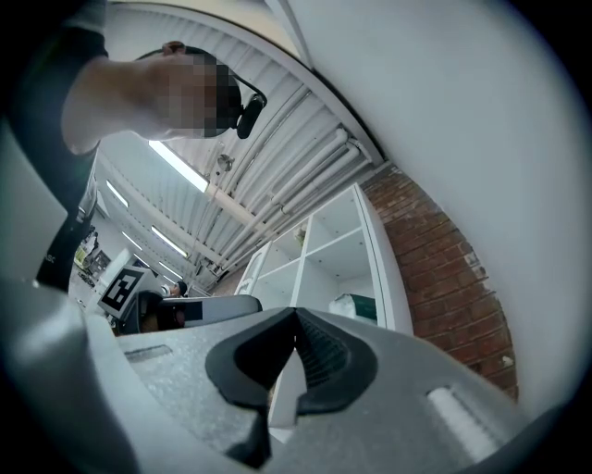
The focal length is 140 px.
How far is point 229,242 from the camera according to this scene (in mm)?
3051

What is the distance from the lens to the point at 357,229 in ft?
1.433

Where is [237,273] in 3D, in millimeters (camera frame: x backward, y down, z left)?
(-3026, 873, 1374)

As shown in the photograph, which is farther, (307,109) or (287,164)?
(287,164)

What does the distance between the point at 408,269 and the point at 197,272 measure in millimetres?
5486

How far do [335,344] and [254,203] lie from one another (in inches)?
87.78

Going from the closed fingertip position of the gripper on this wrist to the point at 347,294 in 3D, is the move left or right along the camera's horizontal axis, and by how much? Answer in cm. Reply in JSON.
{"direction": "right", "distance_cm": 12.7}

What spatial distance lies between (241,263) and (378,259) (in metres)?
3.060

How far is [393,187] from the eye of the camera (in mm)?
866

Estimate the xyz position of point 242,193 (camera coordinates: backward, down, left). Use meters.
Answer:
(-2.025, -0.659, 0.831)

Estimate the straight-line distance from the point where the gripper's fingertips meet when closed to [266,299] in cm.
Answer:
80.7

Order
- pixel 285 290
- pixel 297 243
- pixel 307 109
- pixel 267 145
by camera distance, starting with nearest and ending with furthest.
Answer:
pixel 285 290 < pixel 297 243 < pixel 307 109 < pixel 267 145

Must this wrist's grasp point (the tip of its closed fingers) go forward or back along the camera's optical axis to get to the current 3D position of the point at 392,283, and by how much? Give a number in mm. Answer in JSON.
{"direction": "forward", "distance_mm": 187}

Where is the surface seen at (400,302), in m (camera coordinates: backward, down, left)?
(-0.298, 0.175, -0.274)

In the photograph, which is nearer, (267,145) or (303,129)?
(303,129)

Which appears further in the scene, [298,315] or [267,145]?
[267,145]

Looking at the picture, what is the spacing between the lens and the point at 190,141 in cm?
149.6

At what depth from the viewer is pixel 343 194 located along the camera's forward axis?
673mm

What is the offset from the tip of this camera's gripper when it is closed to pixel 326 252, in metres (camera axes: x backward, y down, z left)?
(-0.426, 0.011, -0.124)

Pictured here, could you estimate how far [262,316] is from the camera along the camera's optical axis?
0.287 feet

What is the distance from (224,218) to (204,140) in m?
1.452

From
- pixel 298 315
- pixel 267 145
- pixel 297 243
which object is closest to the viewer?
pixel 298 315

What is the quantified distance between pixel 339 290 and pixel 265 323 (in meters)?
0.630

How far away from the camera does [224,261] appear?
10.154 feet

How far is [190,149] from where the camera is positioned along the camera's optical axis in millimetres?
1591

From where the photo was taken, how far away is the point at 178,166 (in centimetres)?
130.2

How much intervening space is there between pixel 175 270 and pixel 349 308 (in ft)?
21.655
